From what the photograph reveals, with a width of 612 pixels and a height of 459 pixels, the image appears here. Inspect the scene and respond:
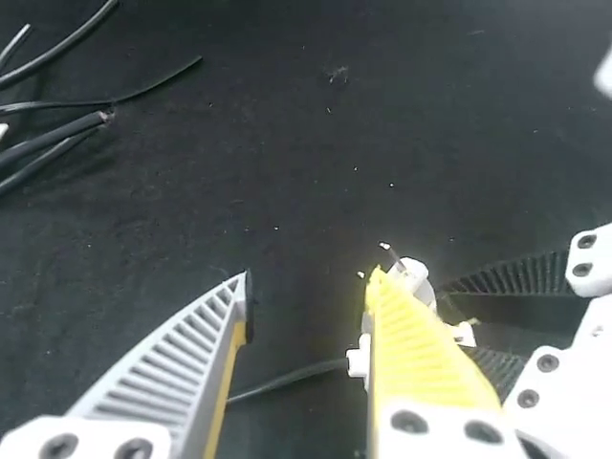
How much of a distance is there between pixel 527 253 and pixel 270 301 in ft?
0.502

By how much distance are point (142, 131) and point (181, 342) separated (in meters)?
0.186

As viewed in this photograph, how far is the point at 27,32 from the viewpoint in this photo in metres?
0.280

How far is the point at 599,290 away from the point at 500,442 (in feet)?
0.252

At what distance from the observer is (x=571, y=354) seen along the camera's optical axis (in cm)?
11.5

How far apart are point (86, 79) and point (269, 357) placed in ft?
0.651

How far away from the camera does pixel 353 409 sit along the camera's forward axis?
19.4 centimetres

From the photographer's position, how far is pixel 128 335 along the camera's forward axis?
19.4cm

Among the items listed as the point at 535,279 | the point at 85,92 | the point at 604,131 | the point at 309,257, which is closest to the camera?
the point at 535,279

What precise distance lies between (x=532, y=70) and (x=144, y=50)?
29.3 cm

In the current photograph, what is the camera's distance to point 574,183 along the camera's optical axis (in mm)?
289

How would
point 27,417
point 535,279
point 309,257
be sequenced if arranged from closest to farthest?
point 535,279, point 27,417, point 309,257

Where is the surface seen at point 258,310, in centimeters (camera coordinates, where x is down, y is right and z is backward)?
(4.2, -1.7, -21.0)

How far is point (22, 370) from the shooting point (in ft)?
0.589

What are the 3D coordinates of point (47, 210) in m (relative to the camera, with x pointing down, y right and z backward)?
(-0.006, -0.123, -0.217)

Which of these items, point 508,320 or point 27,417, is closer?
point 508,320

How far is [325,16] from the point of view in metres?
0.340

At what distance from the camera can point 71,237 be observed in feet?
0.695

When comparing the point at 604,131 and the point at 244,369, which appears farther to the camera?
the point at 604,131

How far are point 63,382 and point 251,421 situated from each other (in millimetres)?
80

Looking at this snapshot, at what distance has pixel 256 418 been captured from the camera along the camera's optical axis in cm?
18.6

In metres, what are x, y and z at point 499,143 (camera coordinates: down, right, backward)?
(-0.053, 0.140, -0.297)
